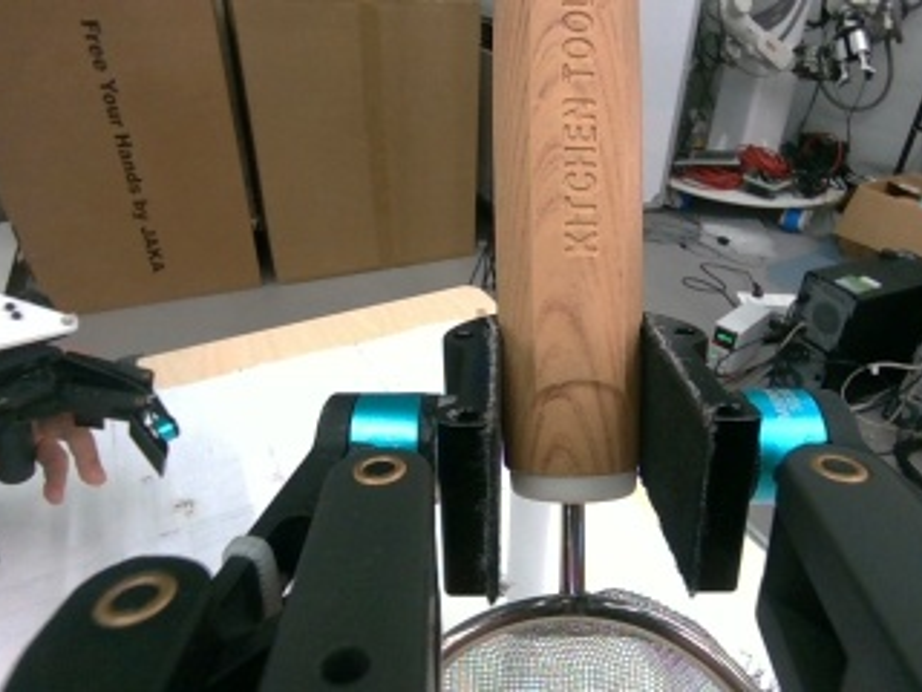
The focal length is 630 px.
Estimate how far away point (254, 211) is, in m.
2.075
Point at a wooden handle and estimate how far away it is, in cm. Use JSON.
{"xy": [566, 96], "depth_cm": 9.2}
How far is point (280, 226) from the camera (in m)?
2.032
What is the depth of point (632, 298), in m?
0.096
